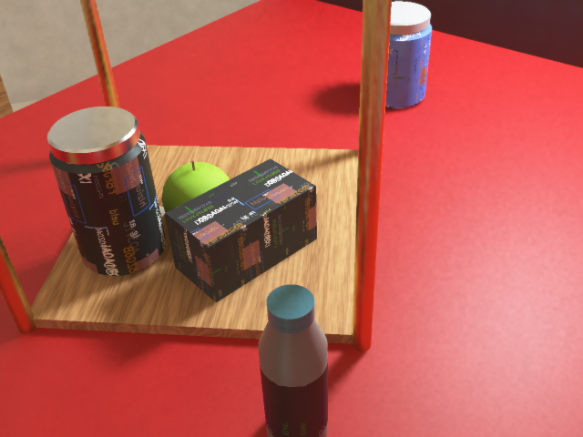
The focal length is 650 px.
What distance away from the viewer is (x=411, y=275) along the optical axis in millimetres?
613

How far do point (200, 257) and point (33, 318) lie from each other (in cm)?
16.1

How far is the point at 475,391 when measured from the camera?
0.509m

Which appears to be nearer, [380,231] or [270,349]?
[270,349]

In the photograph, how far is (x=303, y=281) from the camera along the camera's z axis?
596mm

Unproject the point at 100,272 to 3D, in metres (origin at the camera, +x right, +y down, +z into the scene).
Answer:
(-0.178, 0.050, 0.604)

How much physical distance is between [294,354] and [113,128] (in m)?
0.262

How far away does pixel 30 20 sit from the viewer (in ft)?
8.705

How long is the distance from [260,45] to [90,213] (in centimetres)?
56.4

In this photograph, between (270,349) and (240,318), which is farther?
(240,318)

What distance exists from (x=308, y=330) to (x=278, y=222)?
0.193 metres

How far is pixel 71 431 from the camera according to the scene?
49.3cm

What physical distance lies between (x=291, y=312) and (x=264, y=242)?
0.195 metres

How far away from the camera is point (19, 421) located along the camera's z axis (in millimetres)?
503

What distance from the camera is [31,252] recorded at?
65.9cm

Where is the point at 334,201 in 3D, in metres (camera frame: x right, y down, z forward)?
(0.046, -0.018, 0.689)

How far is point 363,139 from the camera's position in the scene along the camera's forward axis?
0.417m

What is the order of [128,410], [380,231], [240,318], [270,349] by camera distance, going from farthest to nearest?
[380,231]
[240,318]
[128,410]
[270,349]

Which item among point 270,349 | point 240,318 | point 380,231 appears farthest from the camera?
point 380,231

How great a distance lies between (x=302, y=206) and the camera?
0.601 meters

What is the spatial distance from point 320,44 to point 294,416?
28.47 inches

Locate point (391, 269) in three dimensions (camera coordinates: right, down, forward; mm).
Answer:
(96, 48, 621)
